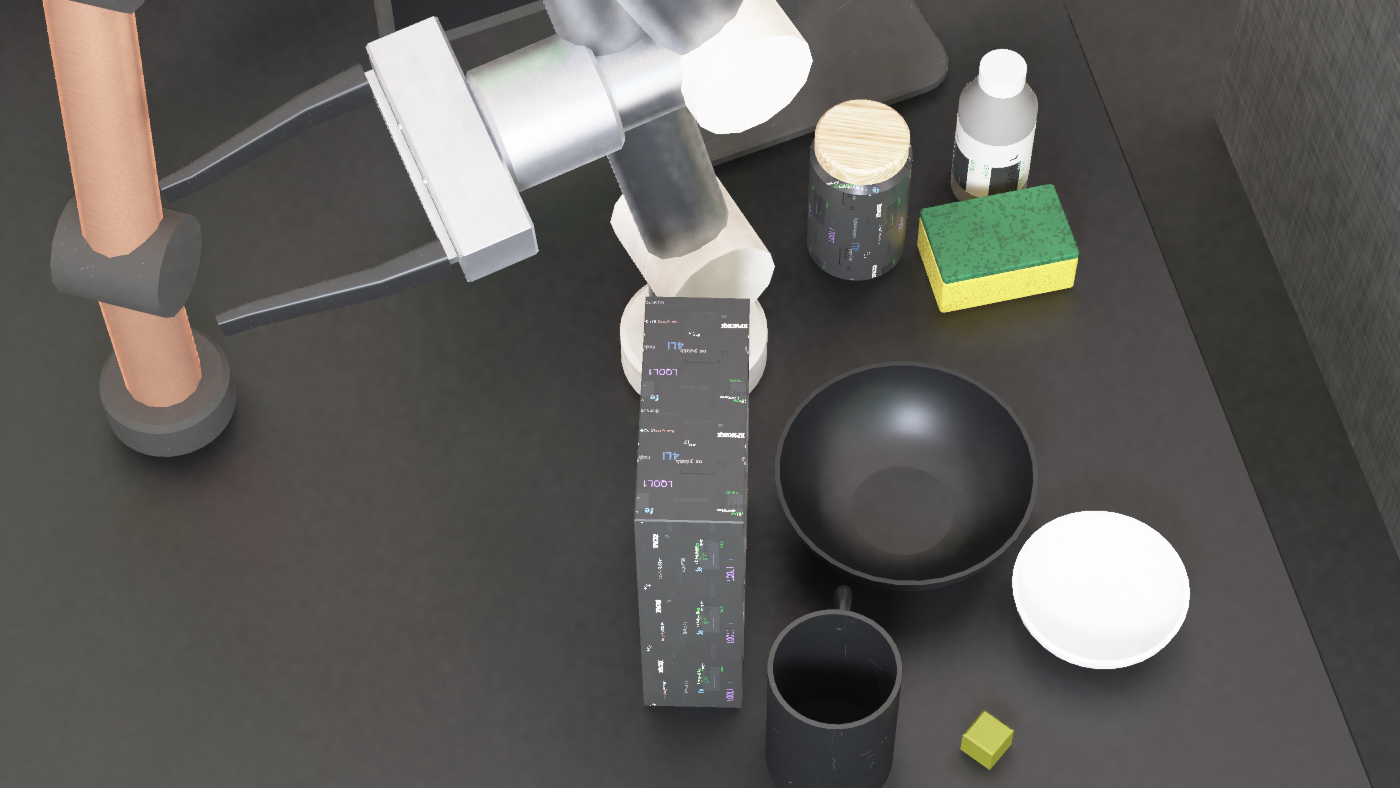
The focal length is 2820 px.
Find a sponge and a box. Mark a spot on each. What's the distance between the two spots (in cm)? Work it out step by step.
Sponge: pixel (997, 248), depth ≈ 182.4 cm
Box: pixel (693, 500), depth ≈ 151.3 cm
Offset across the image ≈ 24.8 cm
Depth offset = 182.4 - 151.3 = 31.1 cm
Distance = sqrt(offset across the image^2 + depth offset^2) = sqrt(24.8^2 + 31.1^2) = 39.8 cm
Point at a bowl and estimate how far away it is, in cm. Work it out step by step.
Pixel: (906, 475)
Edges: (775, 476), (1037, 476)
Size in pixels = 1037 - 775 = 262 px
Real size ≈ 16.0 cm
Depth = focal length * real size / size in pixels = 2820 * 16.0 / 262 = 172.2 cm
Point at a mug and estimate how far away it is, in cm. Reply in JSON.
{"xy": [832, 688], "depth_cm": 167.5}
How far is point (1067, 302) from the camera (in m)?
1.85
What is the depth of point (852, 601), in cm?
172.7
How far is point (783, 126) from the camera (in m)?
1.92
